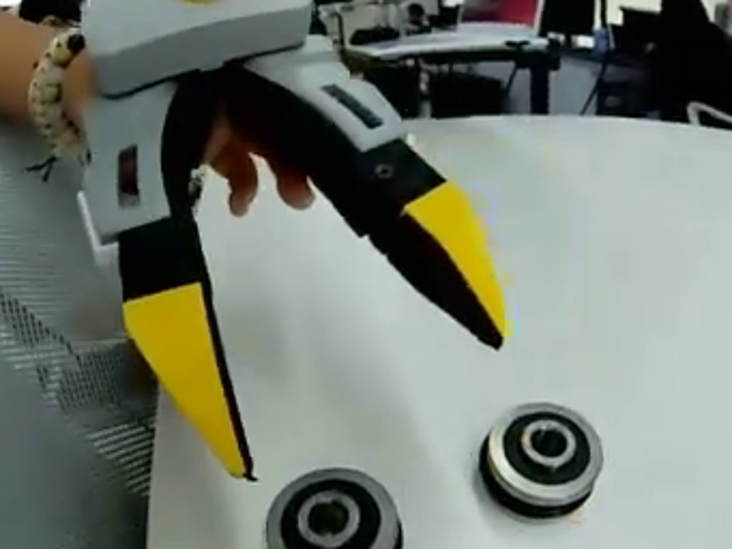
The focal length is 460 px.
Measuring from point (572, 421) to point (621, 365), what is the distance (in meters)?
0.067

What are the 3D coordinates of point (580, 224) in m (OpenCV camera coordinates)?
(0.157, -0.042, 0.308)

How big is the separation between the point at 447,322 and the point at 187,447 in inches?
5.39

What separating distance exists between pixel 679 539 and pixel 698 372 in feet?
0.316

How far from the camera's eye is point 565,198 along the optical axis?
34.7 centimetres

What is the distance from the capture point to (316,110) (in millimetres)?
136

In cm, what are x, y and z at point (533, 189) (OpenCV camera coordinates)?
(13.9, -7.5, 36.1)

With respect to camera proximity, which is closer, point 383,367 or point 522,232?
point 383,367

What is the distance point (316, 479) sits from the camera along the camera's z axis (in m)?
0.136

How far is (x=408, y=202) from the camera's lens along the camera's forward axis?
0.417 ft

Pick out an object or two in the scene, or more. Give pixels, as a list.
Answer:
- dark rubber ring (277, 537)

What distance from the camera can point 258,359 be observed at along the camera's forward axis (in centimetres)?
21.3

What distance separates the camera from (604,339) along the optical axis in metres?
0.203

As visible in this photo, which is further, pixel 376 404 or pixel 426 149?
pixel 426 149

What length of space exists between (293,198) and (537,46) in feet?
1.827

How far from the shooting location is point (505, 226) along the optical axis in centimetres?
30.7

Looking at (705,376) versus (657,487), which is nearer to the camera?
(657,487)

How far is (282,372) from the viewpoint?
0.672ft
